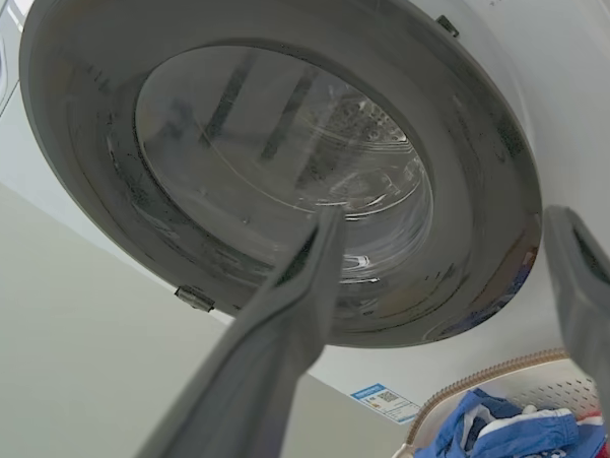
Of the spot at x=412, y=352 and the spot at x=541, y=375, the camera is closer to the spot at x=541, y=375.
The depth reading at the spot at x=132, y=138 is 0.540 meters.
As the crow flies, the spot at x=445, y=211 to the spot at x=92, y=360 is 1.073 meters.
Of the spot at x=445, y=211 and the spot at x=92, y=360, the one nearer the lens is the spot at x=445, y=211.
